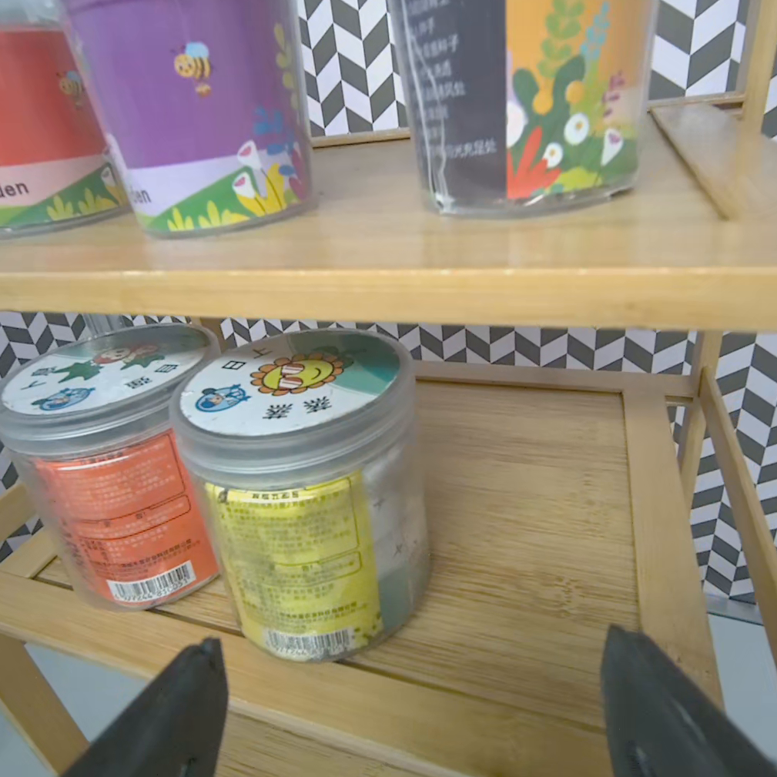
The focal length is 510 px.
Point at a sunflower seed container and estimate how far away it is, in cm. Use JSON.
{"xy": [298, 511], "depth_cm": 15.5}
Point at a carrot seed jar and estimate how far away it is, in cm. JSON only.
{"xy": [115, 486], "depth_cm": 18.5}
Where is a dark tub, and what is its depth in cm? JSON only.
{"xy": [524, 38], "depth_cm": 9.4}
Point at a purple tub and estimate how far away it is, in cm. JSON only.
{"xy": [187, 95], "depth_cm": 11.9}
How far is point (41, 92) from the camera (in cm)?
15.8
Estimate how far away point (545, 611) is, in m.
0.19
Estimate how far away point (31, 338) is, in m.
0.66
